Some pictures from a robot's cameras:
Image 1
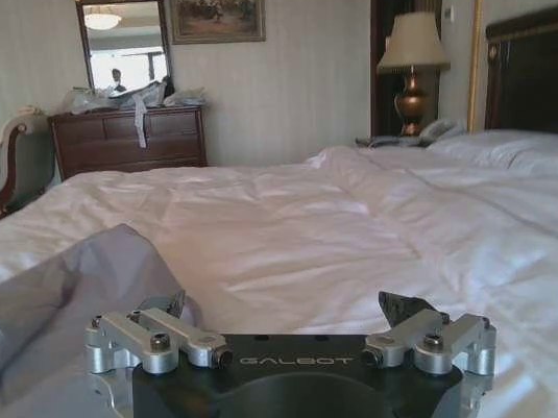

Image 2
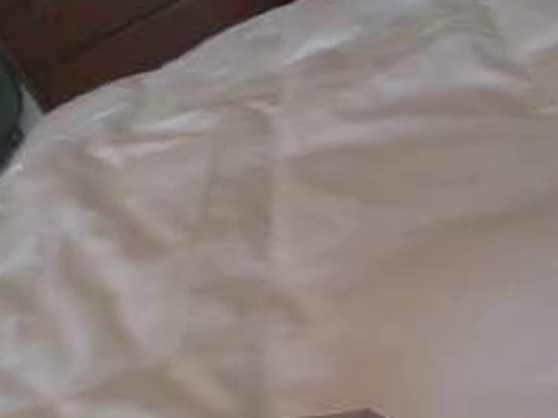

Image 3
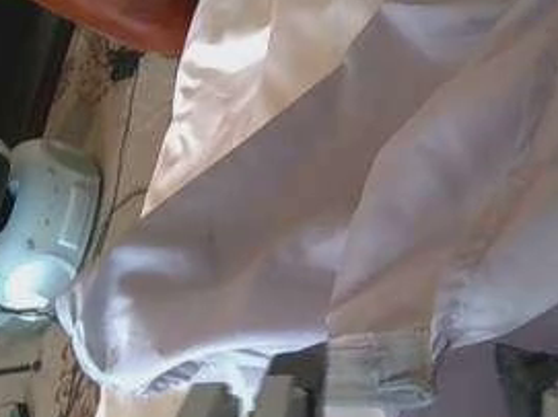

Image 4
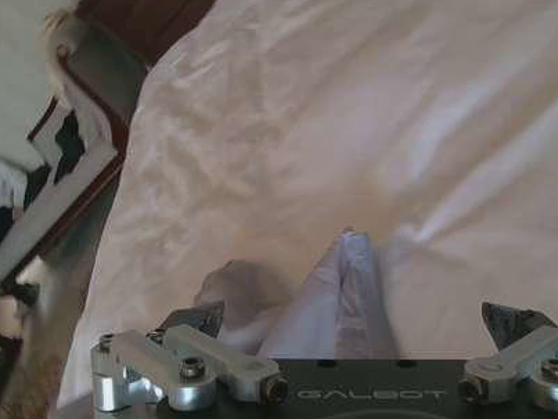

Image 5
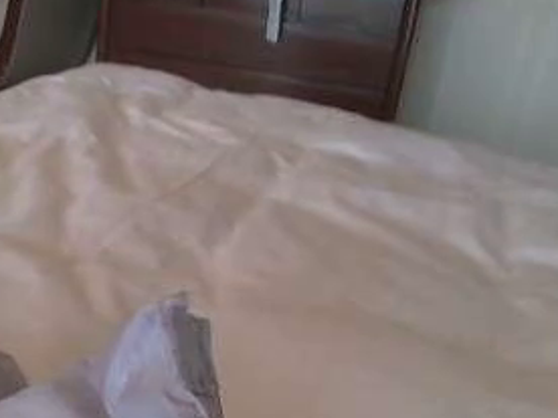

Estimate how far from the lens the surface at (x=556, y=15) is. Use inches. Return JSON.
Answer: {"answer_in": 127}
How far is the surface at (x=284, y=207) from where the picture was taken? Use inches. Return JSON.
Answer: {"answer_in": 36}
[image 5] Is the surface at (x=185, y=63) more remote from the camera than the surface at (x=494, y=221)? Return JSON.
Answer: {"answer": true}
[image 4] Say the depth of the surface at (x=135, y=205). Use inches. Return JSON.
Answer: {"answer_in": 43}
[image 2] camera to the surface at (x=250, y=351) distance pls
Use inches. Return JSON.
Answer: {"answer_in": 25}
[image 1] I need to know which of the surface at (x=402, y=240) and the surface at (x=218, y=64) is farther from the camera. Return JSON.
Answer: {"answer": "surface at (x=218, y=64)"}
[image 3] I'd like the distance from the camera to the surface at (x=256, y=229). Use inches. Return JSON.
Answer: {"answer_in": 14}
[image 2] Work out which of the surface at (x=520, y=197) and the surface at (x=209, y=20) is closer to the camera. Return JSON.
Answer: {"answer": "surface at (x=520, y=197)"}
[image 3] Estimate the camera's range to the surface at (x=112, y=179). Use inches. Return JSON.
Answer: {"answer_in": 97}
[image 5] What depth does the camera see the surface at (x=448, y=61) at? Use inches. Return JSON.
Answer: {"answer_in": 132}
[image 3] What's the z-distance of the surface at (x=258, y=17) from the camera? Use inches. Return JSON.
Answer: {"answer_in": 21}
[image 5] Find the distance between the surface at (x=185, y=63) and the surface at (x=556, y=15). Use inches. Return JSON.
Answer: {"answer_in": 56}
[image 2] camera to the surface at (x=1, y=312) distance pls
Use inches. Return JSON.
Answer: {"answer_in": 37}
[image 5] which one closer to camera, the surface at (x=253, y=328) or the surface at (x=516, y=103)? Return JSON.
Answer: {"answer": "surface at (x=253, y=328)"}
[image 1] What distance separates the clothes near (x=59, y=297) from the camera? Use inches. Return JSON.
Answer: {"answer_in": 20}
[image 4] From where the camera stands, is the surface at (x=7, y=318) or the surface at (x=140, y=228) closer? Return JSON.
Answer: {"answer": "surface at (x=140, y=228)"}
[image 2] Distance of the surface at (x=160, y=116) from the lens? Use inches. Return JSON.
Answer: {"answer_in": 51}
